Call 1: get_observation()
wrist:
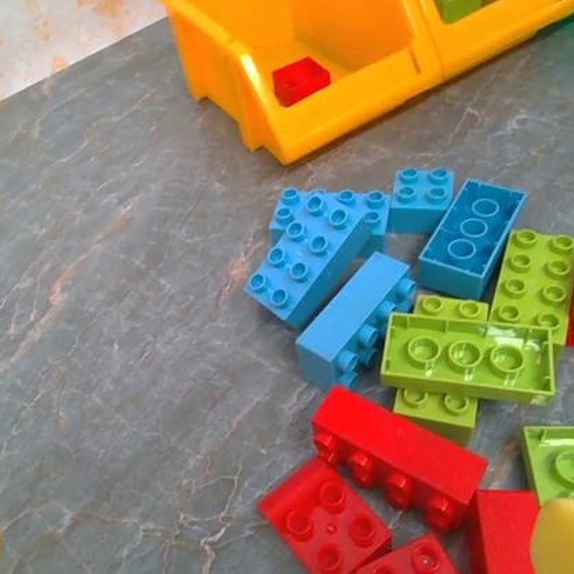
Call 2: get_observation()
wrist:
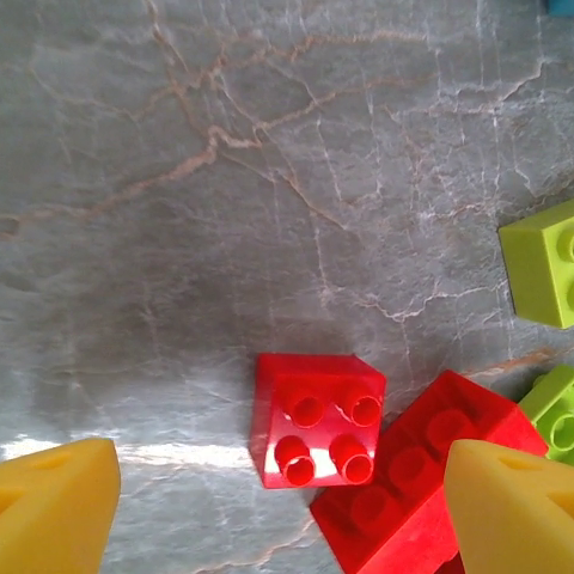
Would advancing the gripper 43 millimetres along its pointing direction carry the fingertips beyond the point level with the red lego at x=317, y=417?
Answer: Yes.
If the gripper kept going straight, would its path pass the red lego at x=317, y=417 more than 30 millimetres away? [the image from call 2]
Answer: No.
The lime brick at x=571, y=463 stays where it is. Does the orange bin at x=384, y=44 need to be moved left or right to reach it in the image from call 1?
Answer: Right.
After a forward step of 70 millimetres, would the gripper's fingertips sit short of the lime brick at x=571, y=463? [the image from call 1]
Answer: Yes.
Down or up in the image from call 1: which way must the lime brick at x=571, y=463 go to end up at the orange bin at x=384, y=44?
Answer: Up.
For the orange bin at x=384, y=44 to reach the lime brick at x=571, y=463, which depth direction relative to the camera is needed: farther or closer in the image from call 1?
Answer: Closer.
